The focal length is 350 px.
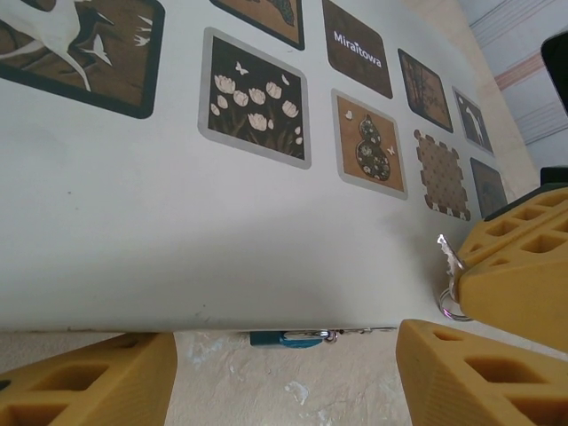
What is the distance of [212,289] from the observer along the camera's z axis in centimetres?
7.9

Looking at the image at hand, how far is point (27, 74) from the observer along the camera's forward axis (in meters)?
0.069

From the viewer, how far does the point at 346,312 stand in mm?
101

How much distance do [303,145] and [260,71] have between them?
0.088ft

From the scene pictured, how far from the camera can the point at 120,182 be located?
7.4 cm

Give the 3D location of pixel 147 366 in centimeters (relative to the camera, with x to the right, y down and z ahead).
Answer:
(-3.0, 3.5, 7.7)

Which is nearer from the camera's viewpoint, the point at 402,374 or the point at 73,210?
the point at 73,210

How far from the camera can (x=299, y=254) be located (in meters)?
0.097

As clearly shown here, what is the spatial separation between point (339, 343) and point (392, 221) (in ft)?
0.353

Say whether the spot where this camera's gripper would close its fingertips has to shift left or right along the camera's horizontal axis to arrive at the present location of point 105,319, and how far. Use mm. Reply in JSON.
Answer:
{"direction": "left", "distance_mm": 34}

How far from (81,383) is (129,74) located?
7.0cm

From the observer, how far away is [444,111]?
0.180 metres

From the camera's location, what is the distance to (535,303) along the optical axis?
10.6 cm

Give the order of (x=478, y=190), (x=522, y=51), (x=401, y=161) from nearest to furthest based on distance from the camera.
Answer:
1. (x=401, y=161)
2. (x=478, y=190)
3. (x=522, y=51)

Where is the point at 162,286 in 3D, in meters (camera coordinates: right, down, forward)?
(-0.025, 0.016, 0.073)

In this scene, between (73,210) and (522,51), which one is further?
(522,51)

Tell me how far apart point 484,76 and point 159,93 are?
59.1 centimetres

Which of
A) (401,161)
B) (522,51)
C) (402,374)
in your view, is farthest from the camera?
(522,51)

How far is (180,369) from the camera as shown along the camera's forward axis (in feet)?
0.489

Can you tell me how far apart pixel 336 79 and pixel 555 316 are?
106mm

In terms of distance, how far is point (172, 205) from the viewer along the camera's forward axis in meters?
0.079

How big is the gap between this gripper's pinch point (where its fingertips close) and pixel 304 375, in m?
0.105

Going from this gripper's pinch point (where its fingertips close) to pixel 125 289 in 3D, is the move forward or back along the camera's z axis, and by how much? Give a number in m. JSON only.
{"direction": "back", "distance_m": 0.025}

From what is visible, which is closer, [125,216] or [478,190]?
[125,216]

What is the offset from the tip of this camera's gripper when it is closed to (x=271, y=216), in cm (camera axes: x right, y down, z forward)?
(-0.3, -3.3, 0.1)

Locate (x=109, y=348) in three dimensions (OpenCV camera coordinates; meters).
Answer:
(-0.038, 0.031, 0.077)
